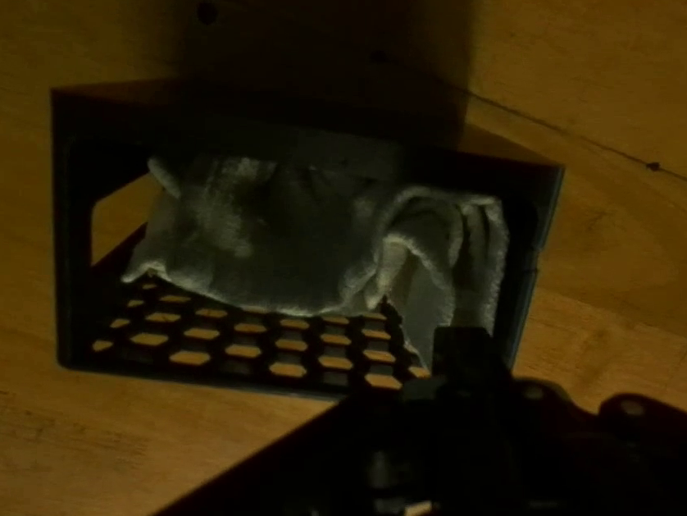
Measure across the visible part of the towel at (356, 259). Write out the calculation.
True size ≈ 12.1 cm
Edges: (149, 218), (498, 288)
Size in the image = √((498 − 149)² + (288 − 218)²) = 356 px
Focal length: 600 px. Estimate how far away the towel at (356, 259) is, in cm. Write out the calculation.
Depth = focal length × true size ÷ size in the image = 600 × 12.1 ÷ 356 = 20.4 cm
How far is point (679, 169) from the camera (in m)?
0.292
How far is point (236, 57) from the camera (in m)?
0.270
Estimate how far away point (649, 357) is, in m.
0.329
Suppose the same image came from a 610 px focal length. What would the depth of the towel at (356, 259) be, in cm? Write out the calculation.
Depth = focal length × true size ÷ size in the image = 610 × 12.1 ÷ 356 = 20.7 cm
